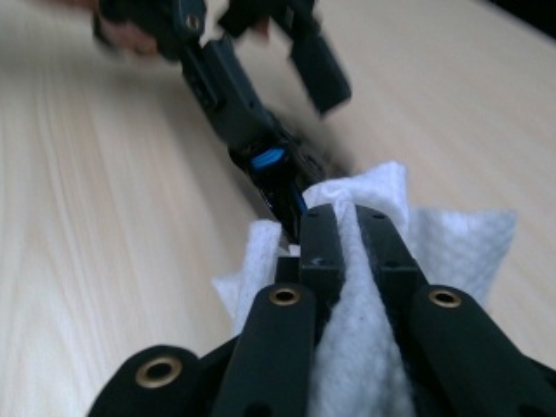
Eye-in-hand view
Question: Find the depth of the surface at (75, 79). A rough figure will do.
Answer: About 29 centimetres.

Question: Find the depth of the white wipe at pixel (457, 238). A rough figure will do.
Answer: About 9 centimetres.

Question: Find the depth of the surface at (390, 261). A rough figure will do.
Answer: About 7 centimetres.

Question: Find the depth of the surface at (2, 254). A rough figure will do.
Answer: About 18 centimetres.

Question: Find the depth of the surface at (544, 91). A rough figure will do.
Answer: About 36 centimetres.

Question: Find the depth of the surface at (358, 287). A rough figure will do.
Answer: About 8 centimetres.

